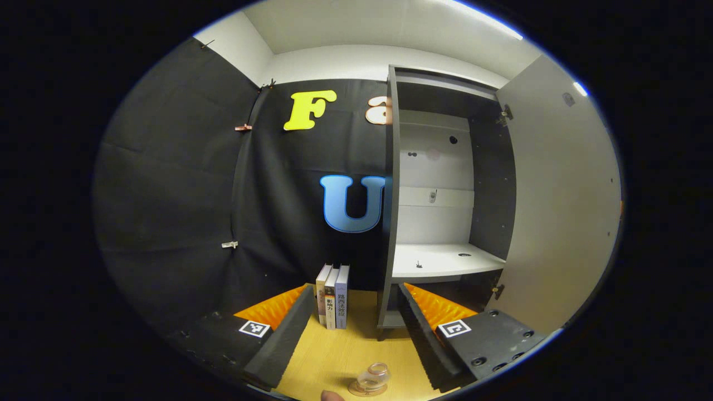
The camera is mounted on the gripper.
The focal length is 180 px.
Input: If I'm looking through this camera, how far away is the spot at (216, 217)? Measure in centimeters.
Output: ~66.9 cm
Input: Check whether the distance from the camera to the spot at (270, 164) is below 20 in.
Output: no
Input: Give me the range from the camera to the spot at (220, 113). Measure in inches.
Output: ~23.5 in
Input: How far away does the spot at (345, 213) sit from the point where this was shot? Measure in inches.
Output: ~32.5 in
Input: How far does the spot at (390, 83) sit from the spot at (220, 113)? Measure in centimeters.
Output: ~81.8 cm
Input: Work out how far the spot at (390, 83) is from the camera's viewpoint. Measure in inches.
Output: ~14.2 in
